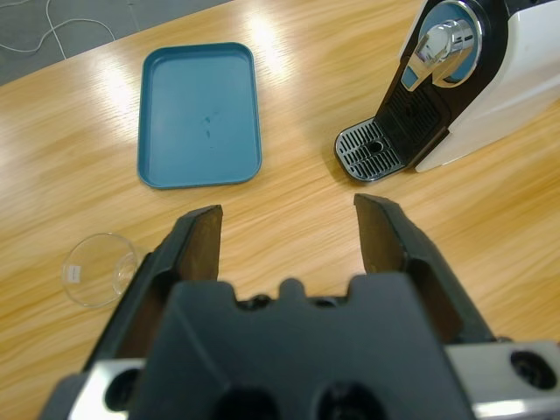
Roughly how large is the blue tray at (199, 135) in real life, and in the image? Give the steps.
True span ~ 16.8 cm
Edges: (140, 119), (257, 111)
Span in pixels = sqrt((257 - 140)**2 + (119 - 111)**2) = 117 px
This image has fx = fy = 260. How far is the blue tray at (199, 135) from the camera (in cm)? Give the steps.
Depth = focal length * true span / span in pixels = 260 * 16.8 / 117 = 37.3 cm
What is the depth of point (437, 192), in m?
0.35
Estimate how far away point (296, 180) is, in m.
0.36
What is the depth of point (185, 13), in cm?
138.2
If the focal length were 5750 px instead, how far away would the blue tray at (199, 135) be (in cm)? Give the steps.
Depth = focal length * true span / span in pixels = 5750 * 16.8 / 117 = 825.6 cm
